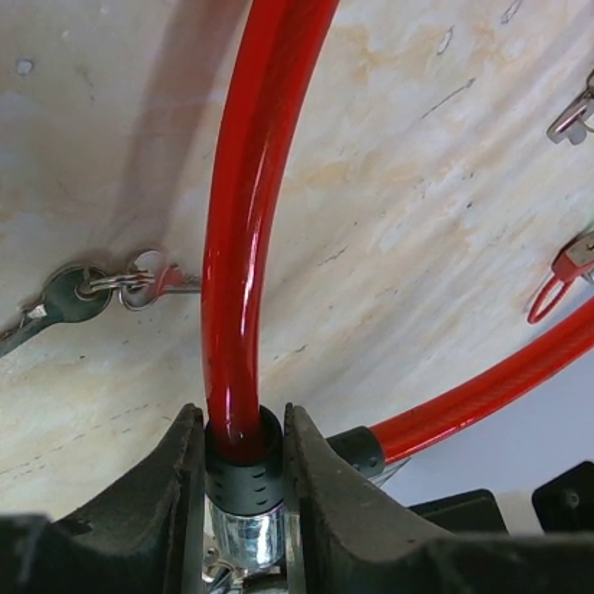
Would lining up on the small silver key @ (170, 280) mean heading right? True or false?
False.
how far till the fingertips are even with the small silver key @ (170, 280)
Report lengths in centimetres. Just the number.
1.7
Determine how far the end effector tips are from the chrome cylinder @ (251, 541). Report lengths in centimetres. Just the number.
3.7
